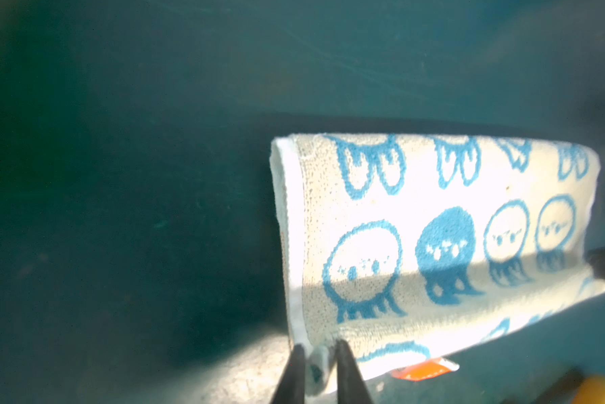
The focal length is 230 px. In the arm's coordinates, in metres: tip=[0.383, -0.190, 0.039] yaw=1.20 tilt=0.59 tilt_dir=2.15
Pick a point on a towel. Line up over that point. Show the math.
Towel: pixel (431, 229)
Spot straight below the gripper: (310, 327)
Error right in the image: about 0.075 m
Error up in the image: about 0.040 m
Image right, in the arm's axes = (cos(yaw), sin(yaw)) = (cos(1.20), sin(1.20)) = (0.362, 0.932)
Image up, in the arm's axes = (-sin(yaw), cos(yaw)) = (-0.932, 0.362)
Move = error right * image right + error up * image up = 0.075 * (0.362, 0.932) + 0.040 * (-0.932, 0.362) = (-0.010, 0.084) m
Goal = tip + move = (0.383, -0.190) + (-0.010, 0.084) = (0.373, -0.106) m
Length of the move = sqrt((-0.010)^2 + 0.084^2) = 0.085 m
Lined up before moving (within 0.02 m)? 0.085 >= 0.02, so no
